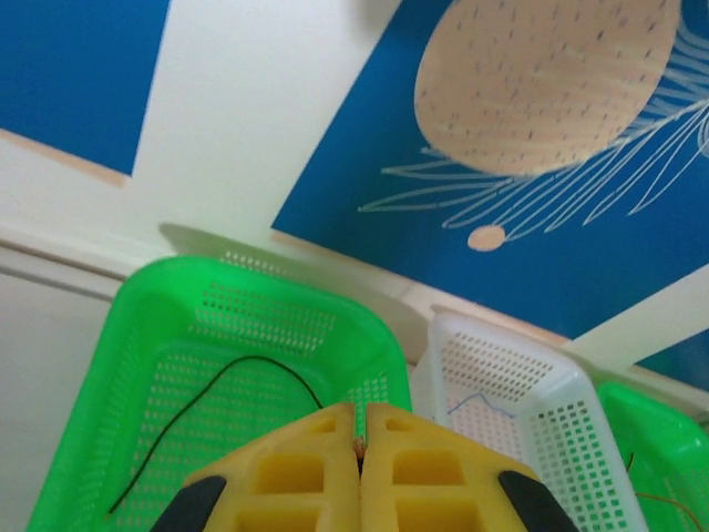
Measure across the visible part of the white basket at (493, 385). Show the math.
True size ≈ 28.5 cm
Edges: (428, 339), (630, 485)
Size in pixels = √((630 - 428)² + (485 - 339)²) = 249 px
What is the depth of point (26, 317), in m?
0.377
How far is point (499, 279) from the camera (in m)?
0.470
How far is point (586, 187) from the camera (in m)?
0.376
